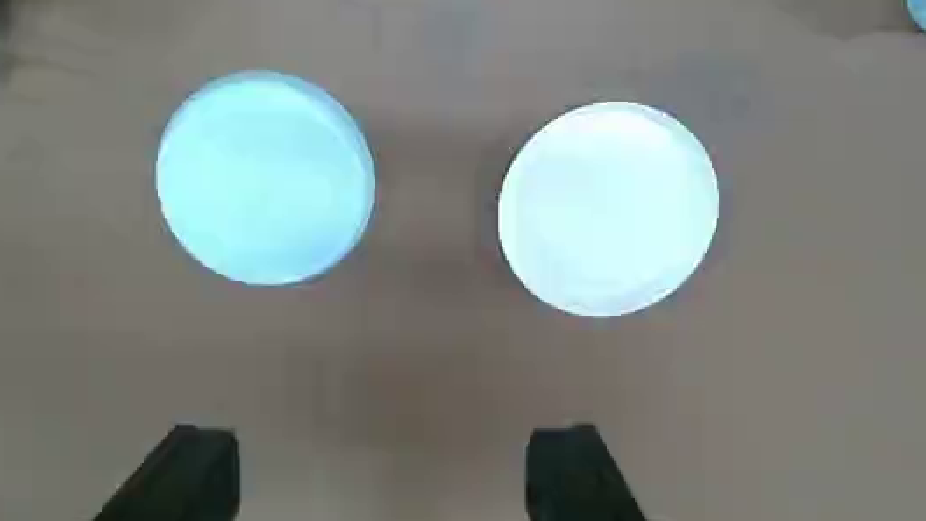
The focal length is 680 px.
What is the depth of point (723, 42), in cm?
54.1
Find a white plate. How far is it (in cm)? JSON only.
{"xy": [609, 200], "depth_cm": 57.3}
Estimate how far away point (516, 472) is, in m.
0.648
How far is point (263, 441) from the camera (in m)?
0.634
